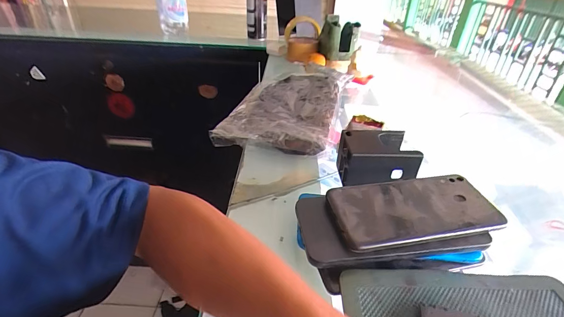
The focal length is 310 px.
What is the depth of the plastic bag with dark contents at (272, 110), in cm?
55.2
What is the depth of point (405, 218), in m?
0.283
